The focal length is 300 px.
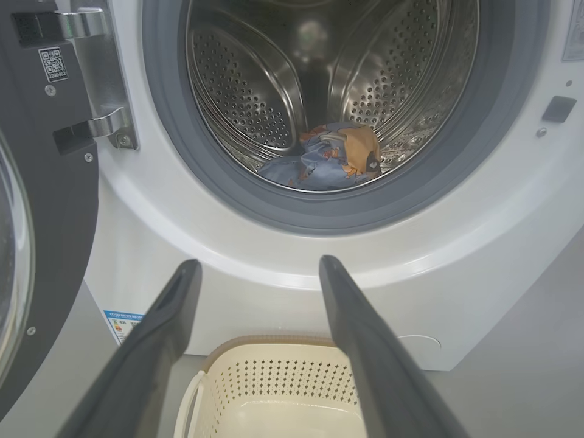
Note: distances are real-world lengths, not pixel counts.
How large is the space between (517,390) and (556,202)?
39.1 cm

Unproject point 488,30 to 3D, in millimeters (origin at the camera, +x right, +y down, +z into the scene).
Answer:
(165, -158, 249)

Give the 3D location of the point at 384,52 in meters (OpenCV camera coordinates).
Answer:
(0.157, -0.282, 0.501)

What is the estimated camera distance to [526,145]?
28.4cm

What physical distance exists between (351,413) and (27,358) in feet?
1.457

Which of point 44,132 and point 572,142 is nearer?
point 44,132

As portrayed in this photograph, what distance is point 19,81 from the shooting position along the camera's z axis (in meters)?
0.154

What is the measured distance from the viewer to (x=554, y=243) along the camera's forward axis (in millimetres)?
338

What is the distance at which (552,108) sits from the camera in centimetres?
26.2

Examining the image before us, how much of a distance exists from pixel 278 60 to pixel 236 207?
1.015 ft

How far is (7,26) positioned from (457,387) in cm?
68.5

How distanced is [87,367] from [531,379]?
758 millimetres

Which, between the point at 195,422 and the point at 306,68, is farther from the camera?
the point at 306,68

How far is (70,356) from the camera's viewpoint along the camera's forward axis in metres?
0.471

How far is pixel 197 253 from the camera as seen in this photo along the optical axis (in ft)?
1.113

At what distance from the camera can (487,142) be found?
0.923ft

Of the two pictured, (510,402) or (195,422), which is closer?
(195,422)

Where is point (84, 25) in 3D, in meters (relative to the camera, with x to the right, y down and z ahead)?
(-0.146, -0.137, 0.189)

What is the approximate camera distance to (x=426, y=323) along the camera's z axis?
1.402 feet

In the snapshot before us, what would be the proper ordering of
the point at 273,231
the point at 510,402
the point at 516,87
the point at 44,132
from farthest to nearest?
the point at 510,402
the point at 273,231
the point at 516,87
the point at 44,132

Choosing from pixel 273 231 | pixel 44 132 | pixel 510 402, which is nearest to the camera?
pixel 44 132

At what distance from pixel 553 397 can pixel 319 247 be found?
1.678ft

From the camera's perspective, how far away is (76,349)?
48.2 cm
